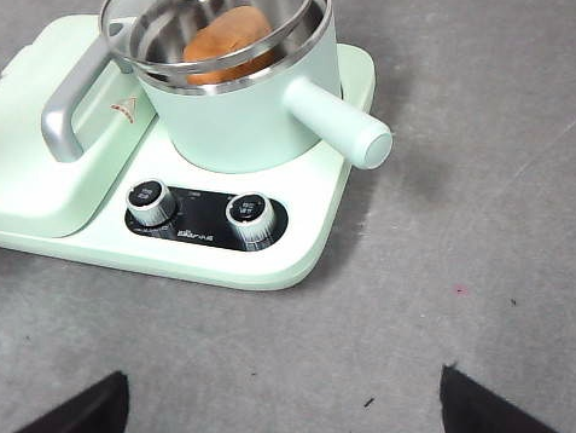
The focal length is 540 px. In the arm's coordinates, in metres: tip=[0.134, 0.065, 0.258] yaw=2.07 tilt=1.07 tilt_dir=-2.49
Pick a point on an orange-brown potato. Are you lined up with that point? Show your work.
Orange-brown potato: at (228, 35)
Spot straight below the gripper: below the image
Gap right in the image ~ -0.063 m
Gap up in the image ~ 0.320 m
Image right, in the arm's axes = (cos(yaw), sin(yaw)) = (cos(2.07), sin(2.07)) = (-0.479, 0.878)
Image up, in the arm's axes = (-sin(yaw), cos(yaw)) = (-0.878, -0.479)
Move = gap right * image right + gap up * image up = -0.063 * (-0.479, 0.878) + 0.320 * (-0.878, -0.479) = (-0.251, -0.209) m
Target = tip + move = (0.134, 0.065) + (-0.251, -0.209) = (-0.117, -0.144) m
Length of the move = sqrt((-0.251)**2 + (-0.209)**2) = 0.327 m
Lined up (within 0.02 m)? 0.327 >= 0.02, so no
